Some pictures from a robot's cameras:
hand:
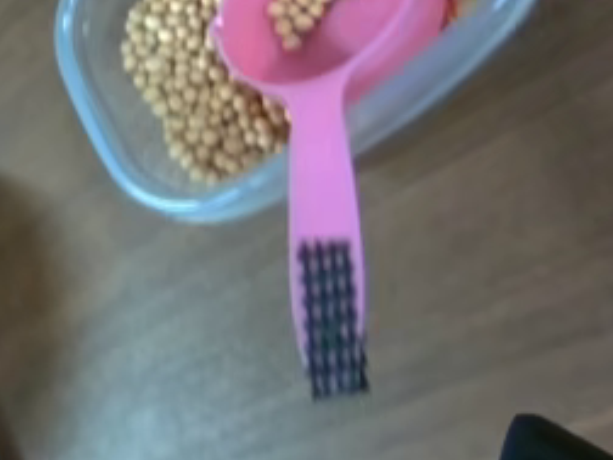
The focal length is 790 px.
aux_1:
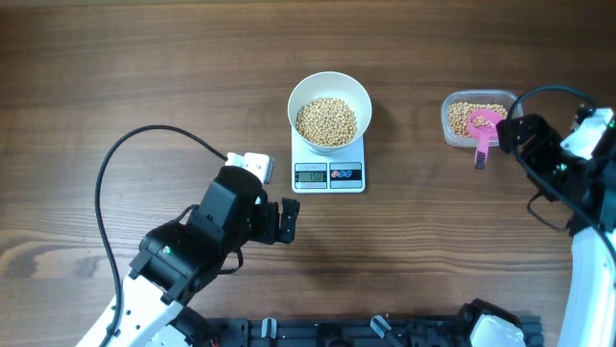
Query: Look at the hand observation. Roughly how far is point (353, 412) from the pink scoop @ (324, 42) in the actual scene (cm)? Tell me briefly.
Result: It's about 13.7 centimetres.
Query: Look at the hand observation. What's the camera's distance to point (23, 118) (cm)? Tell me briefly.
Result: About 37.4 centimetres.
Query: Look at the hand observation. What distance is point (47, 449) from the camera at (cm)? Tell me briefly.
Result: 36.3 centimetres or so.
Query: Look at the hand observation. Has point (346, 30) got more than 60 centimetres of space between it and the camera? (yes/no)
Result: no
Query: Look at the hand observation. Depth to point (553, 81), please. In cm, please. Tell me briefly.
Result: Somewhere near 29.0 centimetres.
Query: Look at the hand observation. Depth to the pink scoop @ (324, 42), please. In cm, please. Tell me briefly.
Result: About 28.8 centimetres from the camera.
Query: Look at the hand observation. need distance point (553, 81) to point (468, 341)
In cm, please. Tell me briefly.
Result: ~9.4 centimetres
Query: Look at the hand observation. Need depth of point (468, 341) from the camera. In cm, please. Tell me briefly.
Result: That's 29.8 centimetres.
